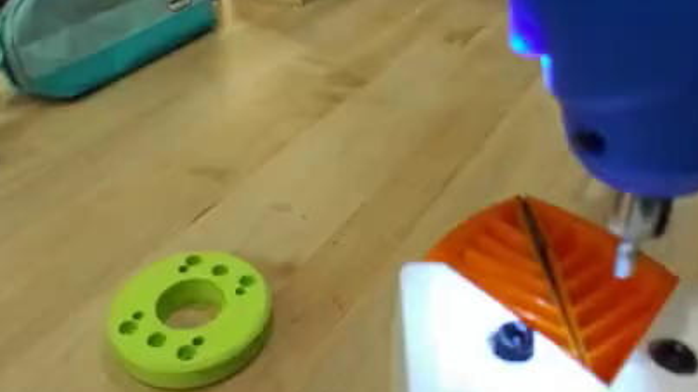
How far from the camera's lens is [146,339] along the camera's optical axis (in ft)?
1.12

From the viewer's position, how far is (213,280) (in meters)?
0.38

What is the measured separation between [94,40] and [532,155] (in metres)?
0.41

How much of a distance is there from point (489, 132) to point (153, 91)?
1.027 ft

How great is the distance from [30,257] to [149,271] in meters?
0.10

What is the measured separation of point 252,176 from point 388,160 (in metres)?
0.11

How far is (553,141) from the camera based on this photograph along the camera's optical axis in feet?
1.74

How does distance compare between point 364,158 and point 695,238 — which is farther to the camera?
point 364,158

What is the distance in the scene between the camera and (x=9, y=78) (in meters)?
0.56

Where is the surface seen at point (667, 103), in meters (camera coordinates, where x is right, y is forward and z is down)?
(0.050, 0.097, -0.015)

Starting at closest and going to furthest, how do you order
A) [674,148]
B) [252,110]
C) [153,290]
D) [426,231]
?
[674,148]
[153,290]
[426,231]
[252,110]

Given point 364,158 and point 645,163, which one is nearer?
point 645,163

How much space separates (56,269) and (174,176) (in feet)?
0.37

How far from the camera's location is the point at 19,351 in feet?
1.18

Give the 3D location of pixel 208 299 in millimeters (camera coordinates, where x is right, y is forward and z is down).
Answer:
(-84, 380, 62)

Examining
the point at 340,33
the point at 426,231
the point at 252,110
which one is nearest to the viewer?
the point at 426,231

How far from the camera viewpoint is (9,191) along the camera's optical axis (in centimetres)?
47.7

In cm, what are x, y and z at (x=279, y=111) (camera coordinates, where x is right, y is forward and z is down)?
(-6.2, 56.8, -7.6)

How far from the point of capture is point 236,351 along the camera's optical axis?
1.112ft

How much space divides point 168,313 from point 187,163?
0.16 meters

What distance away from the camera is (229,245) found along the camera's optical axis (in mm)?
428

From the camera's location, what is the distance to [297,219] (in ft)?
1.48

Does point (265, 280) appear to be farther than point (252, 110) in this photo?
No
